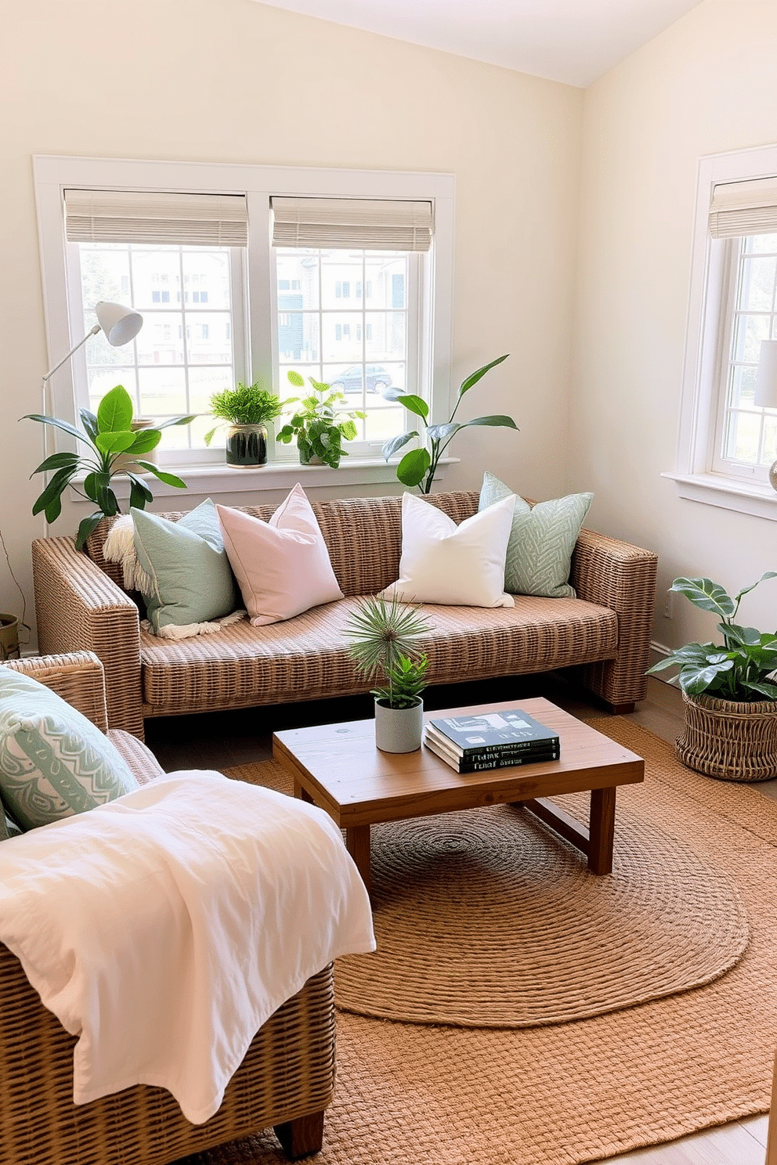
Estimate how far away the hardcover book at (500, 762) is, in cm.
277.9
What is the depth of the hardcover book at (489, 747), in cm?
279.7
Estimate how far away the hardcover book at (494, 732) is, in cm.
286.5
